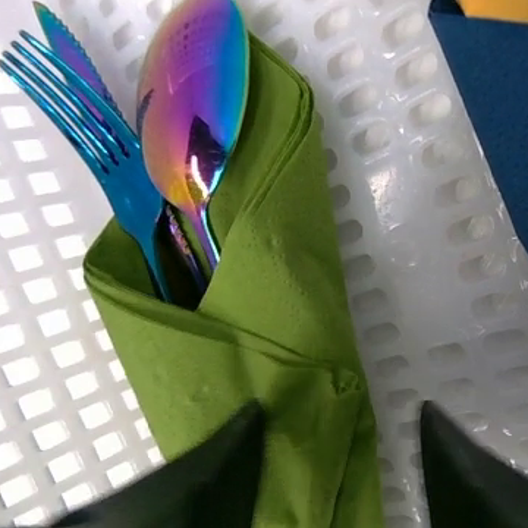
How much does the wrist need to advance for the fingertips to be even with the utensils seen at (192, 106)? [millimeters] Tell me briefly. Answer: About 53 mm, forward only.
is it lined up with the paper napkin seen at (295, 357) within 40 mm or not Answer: Yes
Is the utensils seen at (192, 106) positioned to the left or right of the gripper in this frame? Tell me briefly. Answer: Looks like left.
